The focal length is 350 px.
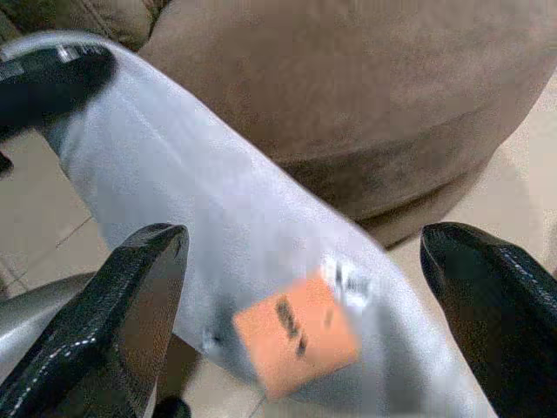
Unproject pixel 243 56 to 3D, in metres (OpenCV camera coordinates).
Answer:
(-0.034, -0.161, 0.381)

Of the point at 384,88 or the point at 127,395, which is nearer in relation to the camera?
the point at 127,395

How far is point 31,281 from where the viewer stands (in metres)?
0.772

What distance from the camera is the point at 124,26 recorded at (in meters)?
0.456

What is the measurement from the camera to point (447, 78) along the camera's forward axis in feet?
1.173

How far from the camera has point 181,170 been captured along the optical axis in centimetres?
18.6

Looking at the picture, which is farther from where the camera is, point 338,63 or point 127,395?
point 338,63

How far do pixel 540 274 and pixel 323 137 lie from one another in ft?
0.952

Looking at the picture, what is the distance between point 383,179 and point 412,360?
0.939 ft

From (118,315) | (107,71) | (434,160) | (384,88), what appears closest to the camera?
(118,315)

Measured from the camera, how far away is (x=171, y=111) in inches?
7.37

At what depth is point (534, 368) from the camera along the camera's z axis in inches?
2.53

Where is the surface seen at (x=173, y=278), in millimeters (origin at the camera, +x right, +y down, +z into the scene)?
(-26, 19, 92)

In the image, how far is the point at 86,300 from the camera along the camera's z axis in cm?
6.5

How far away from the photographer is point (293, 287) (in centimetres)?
14.7

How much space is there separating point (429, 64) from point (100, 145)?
32.2cm

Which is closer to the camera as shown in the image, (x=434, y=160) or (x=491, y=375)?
(x=491, y=375)

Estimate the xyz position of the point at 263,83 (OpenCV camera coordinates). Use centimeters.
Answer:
(-1.2, -12.4, 36.0)

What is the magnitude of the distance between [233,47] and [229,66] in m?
0.031

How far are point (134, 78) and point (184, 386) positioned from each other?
21.16 inches

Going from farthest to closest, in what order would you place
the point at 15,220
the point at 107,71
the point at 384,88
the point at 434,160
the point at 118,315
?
the point at 15,220 → the point at 434,160 → the point at 384,88 → the point at 107,71 → the point at 118,315

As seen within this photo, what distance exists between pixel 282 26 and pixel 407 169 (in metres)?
0.214

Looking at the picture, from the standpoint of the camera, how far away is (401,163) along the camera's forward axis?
15.41 inches
